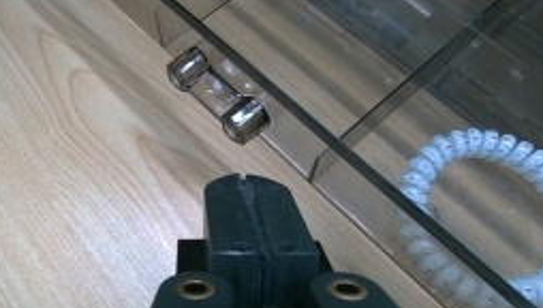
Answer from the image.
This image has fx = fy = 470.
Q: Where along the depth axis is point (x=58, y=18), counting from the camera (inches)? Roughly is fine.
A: roughly 8 inches
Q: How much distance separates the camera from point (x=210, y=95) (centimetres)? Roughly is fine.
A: roughly 14 centimetres
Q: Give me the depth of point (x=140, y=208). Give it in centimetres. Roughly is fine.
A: roughly 16 centimetres
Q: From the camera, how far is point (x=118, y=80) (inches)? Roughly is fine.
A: roughly 7 inches
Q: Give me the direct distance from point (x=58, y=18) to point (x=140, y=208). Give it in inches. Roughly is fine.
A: roughly 4 inches
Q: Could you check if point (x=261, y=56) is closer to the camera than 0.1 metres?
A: no
